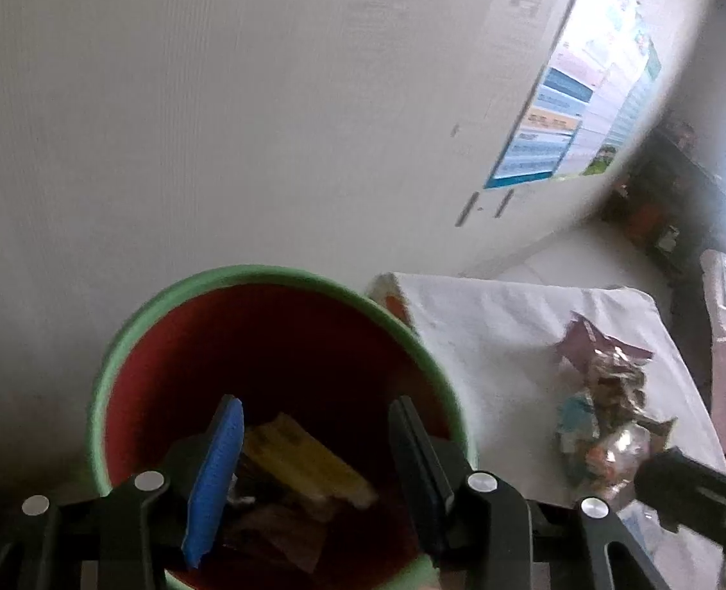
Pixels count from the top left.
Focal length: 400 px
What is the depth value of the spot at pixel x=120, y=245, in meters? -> 0.303 meters
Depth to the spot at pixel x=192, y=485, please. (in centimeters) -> 6.8 centimeters
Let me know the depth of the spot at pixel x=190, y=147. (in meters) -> 0.288 meters
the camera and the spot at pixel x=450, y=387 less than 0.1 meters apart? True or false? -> false
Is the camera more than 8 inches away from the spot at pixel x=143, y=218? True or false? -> true
